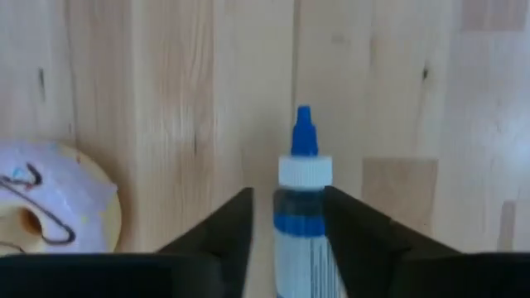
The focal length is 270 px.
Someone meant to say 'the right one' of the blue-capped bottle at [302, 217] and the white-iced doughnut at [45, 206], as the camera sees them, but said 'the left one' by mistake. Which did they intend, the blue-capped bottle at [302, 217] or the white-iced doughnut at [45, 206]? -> the blue-capped bottle
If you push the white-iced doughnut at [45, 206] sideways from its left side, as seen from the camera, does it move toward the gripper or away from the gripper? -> toward the gripper
